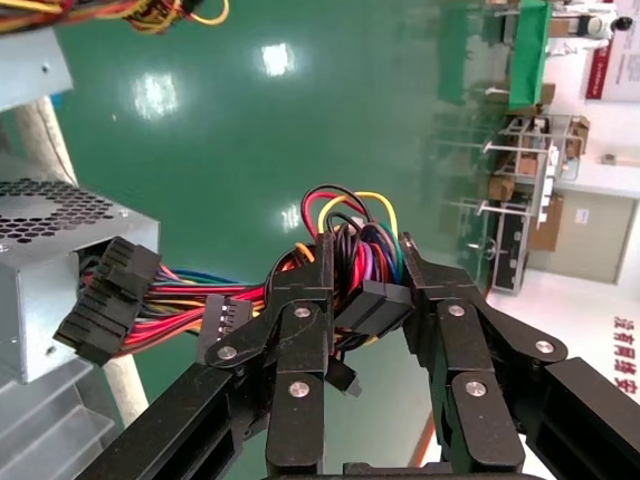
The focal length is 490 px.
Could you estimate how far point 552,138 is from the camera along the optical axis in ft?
24.289

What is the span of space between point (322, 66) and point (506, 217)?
6.252 meters

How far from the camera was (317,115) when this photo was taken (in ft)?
8.782

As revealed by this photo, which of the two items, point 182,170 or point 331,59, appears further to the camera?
point 331,59

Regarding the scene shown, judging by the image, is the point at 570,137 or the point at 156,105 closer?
the point at 156,105

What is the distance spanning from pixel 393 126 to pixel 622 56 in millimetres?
6151

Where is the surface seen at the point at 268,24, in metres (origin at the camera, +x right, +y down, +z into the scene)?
(-0.222, -0.943, 2.138)

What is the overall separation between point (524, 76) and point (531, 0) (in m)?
0.910

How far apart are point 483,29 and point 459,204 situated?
81.05 inches

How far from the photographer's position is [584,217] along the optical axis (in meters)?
8.629

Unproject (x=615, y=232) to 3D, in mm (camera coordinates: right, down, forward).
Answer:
(5275, -129, 8481)

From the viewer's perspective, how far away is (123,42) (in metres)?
1.496

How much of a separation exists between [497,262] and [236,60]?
749.6cm

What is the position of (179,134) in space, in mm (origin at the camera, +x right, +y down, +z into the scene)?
(-507, -381, 1779)

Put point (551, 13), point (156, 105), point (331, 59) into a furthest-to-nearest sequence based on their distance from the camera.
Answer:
point (551, 13) → point (331, 59) → point (156, 105)

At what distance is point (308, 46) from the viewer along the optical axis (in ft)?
8.097

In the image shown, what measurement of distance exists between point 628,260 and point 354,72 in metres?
7.893

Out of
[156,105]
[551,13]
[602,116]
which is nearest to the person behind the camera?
[156,105]

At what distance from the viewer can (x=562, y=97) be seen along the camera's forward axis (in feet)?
27.121

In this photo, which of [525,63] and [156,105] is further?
[525,63]

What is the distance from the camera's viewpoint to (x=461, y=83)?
16.785 ft

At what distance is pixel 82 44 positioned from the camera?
4.540 feet

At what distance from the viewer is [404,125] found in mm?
3921
